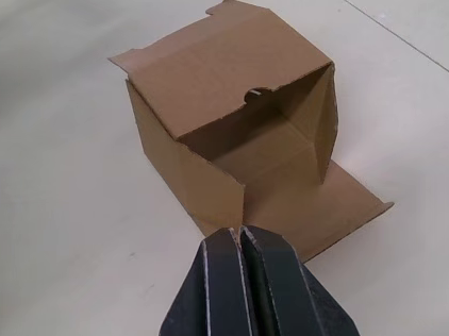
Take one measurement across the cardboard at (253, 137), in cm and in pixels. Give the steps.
Physical size ≈ 15.8 cm
Endpoints: (195, 24), (315, 255)
Size in pixels = √((315 - 195)² + (255 - 24)²) = 260 px
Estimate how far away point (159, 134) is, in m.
0.234
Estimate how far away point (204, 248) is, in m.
0.079
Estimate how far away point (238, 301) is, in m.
0.067
